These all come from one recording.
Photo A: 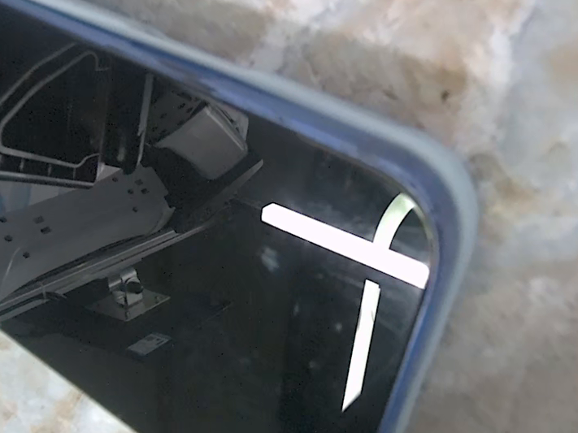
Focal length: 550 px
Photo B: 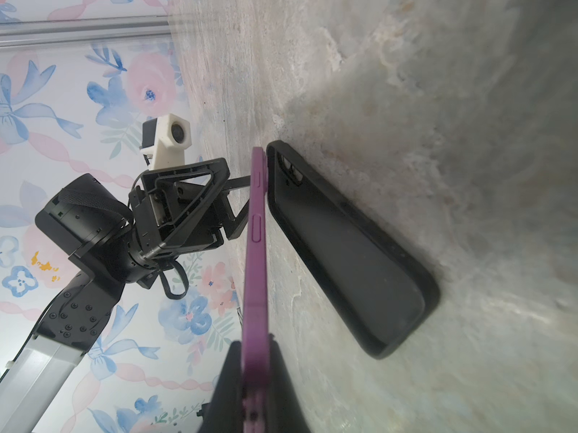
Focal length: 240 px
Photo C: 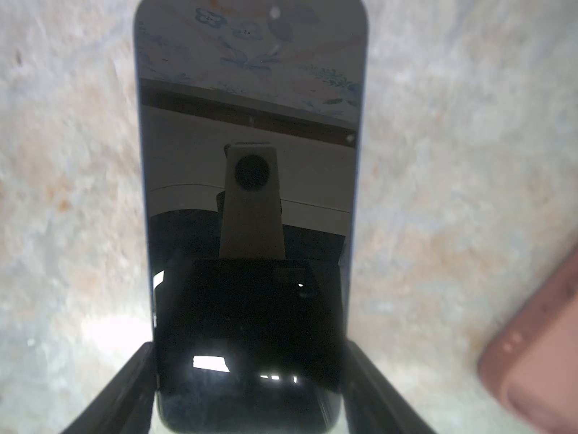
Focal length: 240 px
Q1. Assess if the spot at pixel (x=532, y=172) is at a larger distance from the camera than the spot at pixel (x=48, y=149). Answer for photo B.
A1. No.

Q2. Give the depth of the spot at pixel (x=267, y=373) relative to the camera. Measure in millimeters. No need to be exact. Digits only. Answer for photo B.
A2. 71

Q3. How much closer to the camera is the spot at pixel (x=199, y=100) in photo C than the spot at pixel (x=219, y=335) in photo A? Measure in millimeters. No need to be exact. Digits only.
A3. 24

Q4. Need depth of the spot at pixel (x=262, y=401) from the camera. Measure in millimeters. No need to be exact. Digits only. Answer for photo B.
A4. 70

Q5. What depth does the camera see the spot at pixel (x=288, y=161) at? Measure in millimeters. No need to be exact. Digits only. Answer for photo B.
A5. 189

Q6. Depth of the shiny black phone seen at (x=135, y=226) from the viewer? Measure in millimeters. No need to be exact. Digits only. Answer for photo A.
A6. 103

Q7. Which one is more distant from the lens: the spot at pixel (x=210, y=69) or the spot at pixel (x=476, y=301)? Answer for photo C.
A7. spot at pixel (x=476, y=301)

